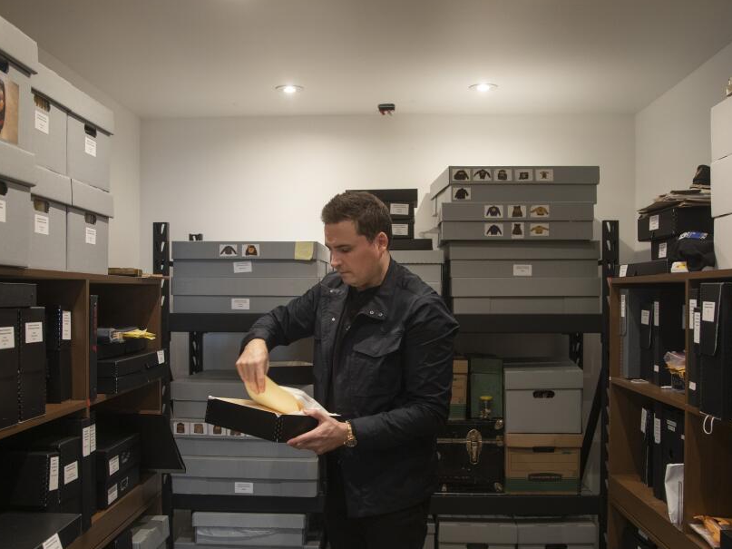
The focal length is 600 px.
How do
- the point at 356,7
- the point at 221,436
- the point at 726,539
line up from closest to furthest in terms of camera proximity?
the point at 726,539 → the point at 356,7 → the point at 221,436

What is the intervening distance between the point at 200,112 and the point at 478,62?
4.88ft

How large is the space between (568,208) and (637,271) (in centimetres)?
47

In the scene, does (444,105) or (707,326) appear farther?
(444,105)

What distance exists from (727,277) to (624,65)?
1.37 metres

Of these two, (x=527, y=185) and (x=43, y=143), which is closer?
(x=43, y=143)

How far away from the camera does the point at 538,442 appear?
8.35ft

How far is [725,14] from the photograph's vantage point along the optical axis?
216 centimetres

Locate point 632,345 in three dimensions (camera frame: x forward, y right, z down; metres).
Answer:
(2.23, 0.97, 0.26)

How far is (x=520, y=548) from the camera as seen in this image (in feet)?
8.24

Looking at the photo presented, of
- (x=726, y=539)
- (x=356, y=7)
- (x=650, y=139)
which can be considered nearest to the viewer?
(x=726, y=539)

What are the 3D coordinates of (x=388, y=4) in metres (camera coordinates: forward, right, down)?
(2.05, 0.07, -0.89)

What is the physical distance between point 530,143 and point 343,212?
1.81 m

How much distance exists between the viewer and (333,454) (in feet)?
5.97

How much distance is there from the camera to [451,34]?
2270 mm

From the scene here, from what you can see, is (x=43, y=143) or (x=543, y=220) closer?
(x=43, y=143)

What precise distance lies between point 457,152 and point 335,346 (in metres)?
1.73

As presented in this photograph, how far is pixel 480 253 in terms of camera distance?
2570 mm

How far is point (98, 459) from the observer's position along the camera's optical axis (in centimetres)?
181

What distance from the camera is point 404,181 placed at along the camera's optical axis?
10.6 feet

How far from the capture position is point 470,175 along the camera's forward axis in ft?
8.45

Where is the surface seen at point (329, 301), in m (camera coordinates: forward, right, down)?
(1.96, -0.12, 0.09)

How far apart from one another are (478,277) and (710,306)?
1.09m
